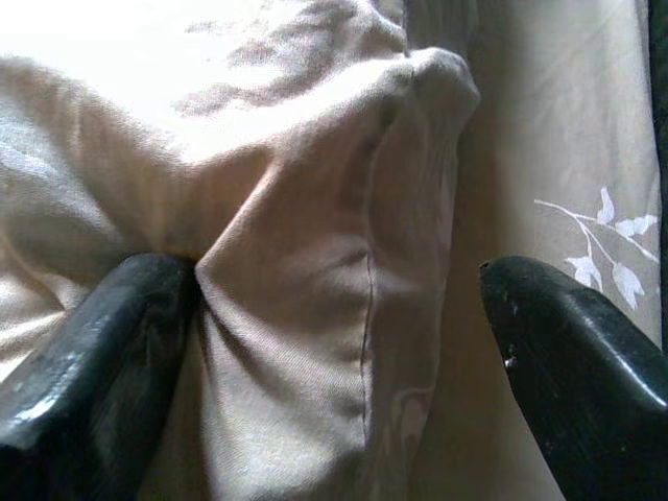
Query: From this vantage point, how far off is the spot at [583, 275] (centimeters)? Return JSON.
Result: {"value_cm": 21.9}
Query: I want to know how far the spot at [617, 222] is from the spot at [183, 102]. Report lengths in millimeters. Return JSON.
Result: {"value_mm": 236}
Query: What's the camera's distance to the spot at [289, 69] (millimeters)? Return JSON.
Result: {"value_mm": 88}
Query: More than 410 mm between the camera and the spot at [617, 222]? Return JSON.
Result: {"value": false}
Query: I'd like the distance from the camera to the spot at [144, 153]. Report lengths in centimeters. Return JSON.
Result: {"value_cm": 8.1}
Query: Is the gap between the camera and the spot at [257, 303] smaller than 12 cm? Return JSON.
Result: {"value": true}
